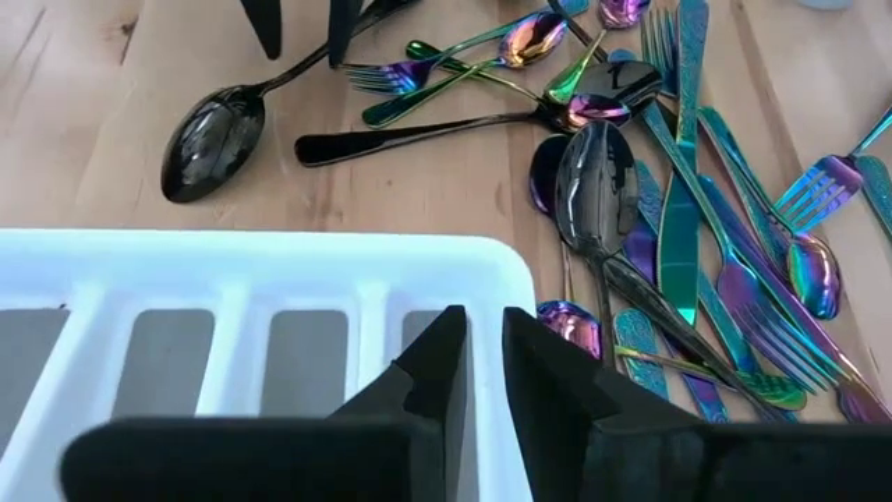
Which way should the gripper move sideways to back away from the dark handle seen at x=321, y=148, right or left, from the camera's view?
right
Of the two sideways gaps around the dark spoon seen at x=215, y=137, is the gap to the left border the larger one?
no
